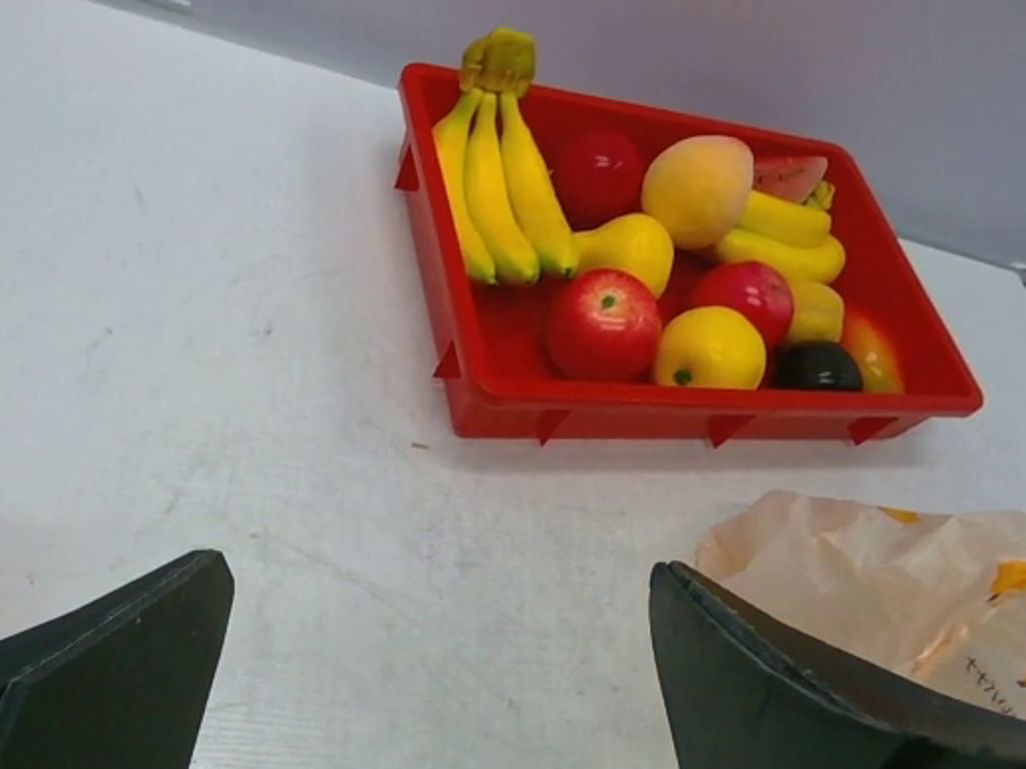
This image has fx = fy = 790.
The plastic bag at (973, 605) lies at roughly 311 mm from the camera.
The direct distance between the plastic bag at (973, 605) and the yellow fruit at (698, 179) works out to 377 mm.
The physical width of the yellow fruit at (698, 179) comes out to 81 mm.
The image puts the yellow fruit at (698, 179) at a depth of 569 mm.
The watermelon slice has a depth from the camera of 683 mm.
